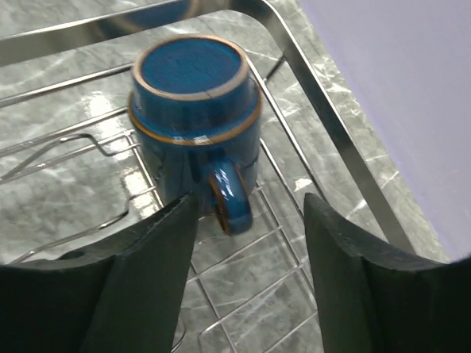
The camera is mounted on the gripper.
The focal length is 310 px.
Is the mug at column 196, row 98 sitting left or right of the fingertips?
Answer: Left.
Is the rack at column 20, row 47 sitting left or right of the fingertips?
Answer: Left.
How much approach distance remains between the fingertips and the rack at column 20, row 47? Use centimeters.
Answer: 2.8 cm.
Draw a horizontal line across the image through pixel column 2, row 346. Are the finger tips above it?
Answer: Yes.
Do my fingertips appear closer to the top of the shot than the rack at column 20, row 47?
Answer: No.
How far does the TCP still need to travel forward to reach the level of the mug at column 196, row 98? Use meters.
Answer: 0.017 m.
